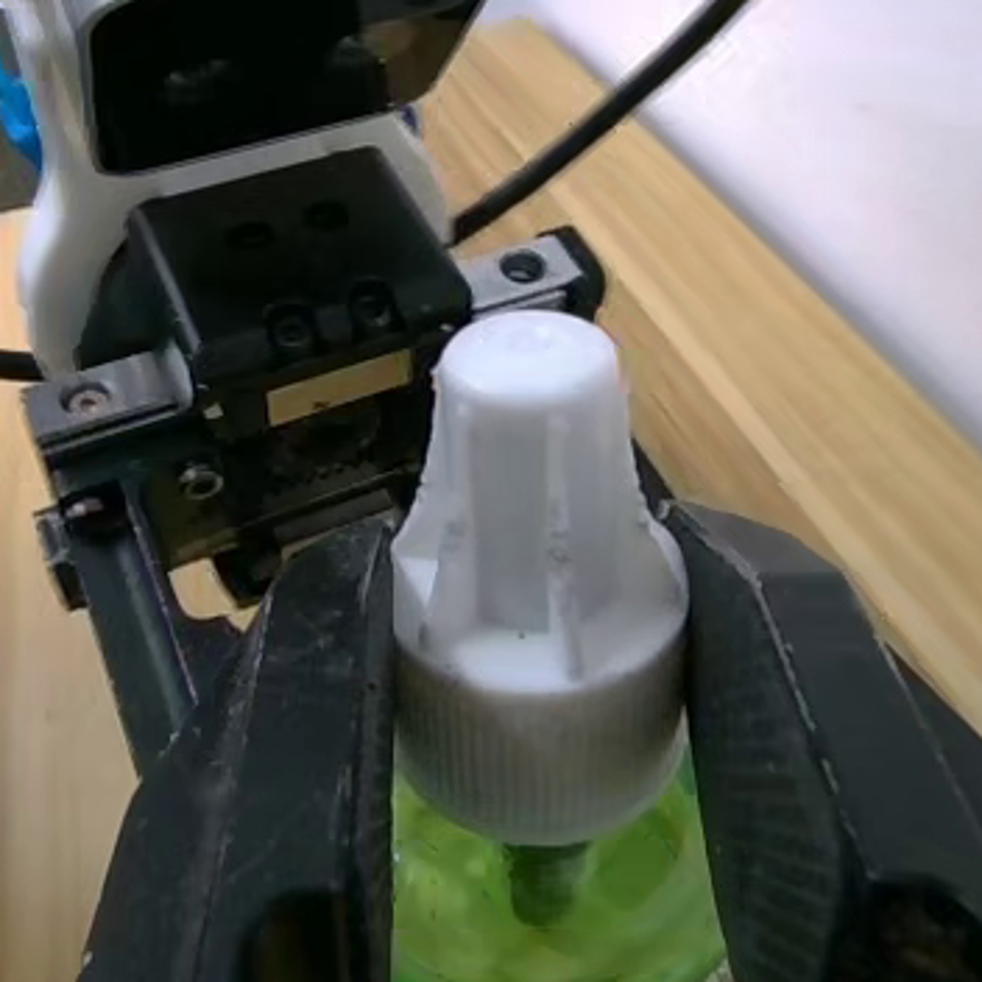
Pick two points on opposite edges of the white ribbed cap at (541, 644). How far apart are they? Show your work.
Actual span ~ 4.5 cm
Endpoints: (533, 310), (547, 846)
Span in pixels = sqrt((547 - 533)**2 + (846 - 310)**2) = 536 px
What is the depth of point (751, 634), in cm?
7.6
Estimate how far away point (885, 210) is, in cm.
32.3
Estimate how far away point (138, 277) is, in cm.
14.3
